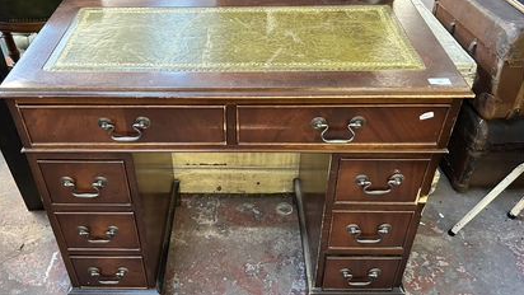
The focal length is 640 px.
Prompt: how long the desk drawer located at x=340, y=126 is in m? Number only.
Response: 0.47

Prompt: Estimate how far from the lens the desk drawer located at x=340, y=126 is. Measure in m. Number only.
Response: 1.47

